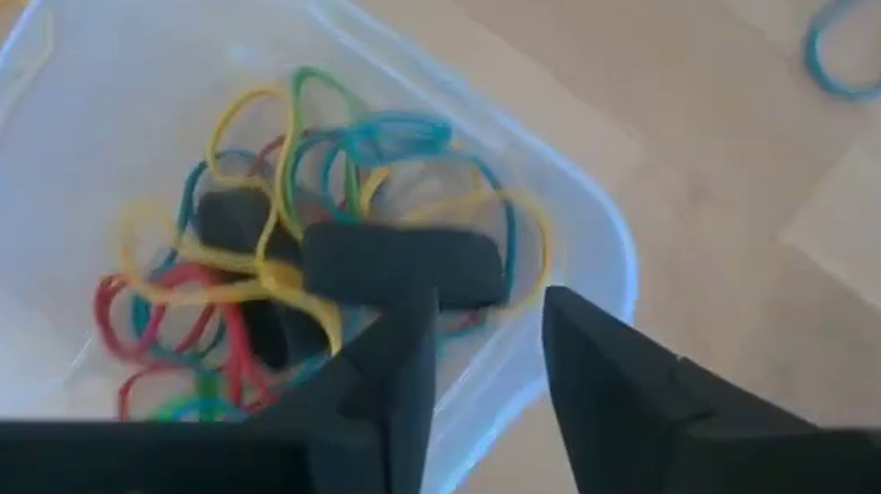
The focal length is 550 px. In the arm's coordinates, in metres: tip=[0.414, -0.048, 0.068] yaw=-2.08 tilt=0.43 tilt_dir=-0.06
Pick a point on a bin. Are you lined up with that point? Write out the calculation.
Bin: at (578, 241)
Spot straight below the gripper: (512, 293)
Offset right in the picture ≈ 0.019 m
Offset up in the picture ≈ 0.014 m
Picture right, in the arm's axes = (cos(yaw), sin(yaw)) = (cos(-2.08), sin(-2.08)) = (-0.487, -0.873)
Picture up, in the arm's axes = (-sin(yaw), cos(yaw)) = (0.873, -0.487)
Move = offset right · picture right + offset up · picture up = 0.019 · (-0.487, -0.873) + 0.014 · (0.873, -0.487) = (0.003, -0.023) m
Target = tip + move = (0.414, -0.048) + (0.003, -0.023) = (0.417, -0.071) m
Length of the move = √(0.003² + (-0.023)²) = 0.023 m
Lined up (within 0.02 m)? 0.023 ≥ 0.02, so no
